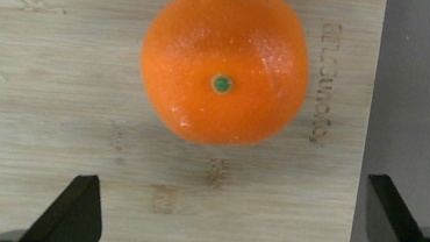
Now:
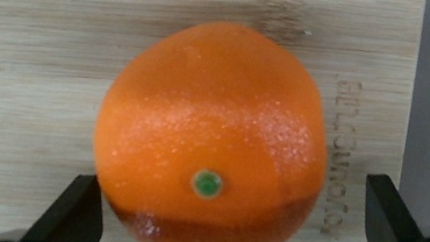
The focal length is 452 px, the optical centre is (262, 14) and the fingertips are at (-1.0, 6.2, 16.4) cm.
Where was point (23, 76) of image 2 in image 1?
[83, 18]
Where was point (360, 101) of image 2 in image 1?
[340, 39]
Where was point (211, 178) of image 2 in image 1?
[224, 80]
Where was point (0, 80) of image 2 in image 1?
[66, 21]
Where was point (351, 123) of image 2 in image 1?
[333, 56]
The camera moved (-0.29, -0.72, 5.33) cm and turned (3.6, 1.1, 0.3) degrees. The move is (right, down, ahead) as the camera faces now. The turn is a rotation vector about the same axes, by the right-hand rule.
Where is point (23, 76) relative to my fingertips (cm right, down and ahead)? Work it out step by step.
Same point in image 1: (83, 18)
Lens distortion: small
Without the rotation = (83, 18) rotated by (-3.6, -1.1, -0.3) degrees = (72, 48)
Shift in x = 72 − 23 = 49 px
Pixels from centre = 72 − 262 = -190 px
Depth = (focal length × move right − pixels from centre × move ahead) ÷ shift = (452 × (-0.29) − (-190) × 5.33) ÷ 49 = (-131.08 − (-1012.7)) ÷ 49 = 881.62 ÷ 49 = 18.0 cm
Right of the camera = (x − centre x) × depth ÷ focal length = (23 − 262) × 18.0 ÷ 452 = -9.5 cm
Down from the camera = (y − centre y) × depth ÷ focal length = (76 − 14) × 18.0 ÷ 452 = 2.5 cm
Offset = (right, down, depth) − fingertips = (-9.5, 2.5, 18.0) − (-1.0, 6.2, 16.4) = (-8.5, -3.7, 1.6) cm
Is that point where the fingertips would close? no
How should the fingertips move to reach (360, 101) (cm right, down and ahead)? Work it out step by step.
Same point in image 1: (340, 39)
Lens distortion: small
Without the rotation = (340, 39) rotated by (-3.6, -1.1, -0.3) degrees = (332, 67)
Shift in y = 67 − 101 = -34 px
Pixels from centre = 67 − 14 = 53 px
Depth = (focal length × move down − pixels from centre × move ahead) ÷ shift = (452 × (-0.72) − 53 × 5.33) ÷ (-34) = (-325.44 − 282.49) ÷ (-34) = -607.93 ÷ (-34) = 17.9 cm
Right of the camera = (x − centre x) × depth ÷ focal length = (360 − 262) × 17.9 ÷ 452 = 3.9 cm
Down from the camera = (y − centre y) × depth ÷ focal length = (101 − 14) × 17.9 ÷ 452 = 3.4 cm
Offset = (right, down, depth) − fingertips = (3.9, 3.4, 17.9) − (-1.0, 6.2, 16.4) = (4.9, -2.8, 1.5) cm
Is that point where the fingertips would close? no
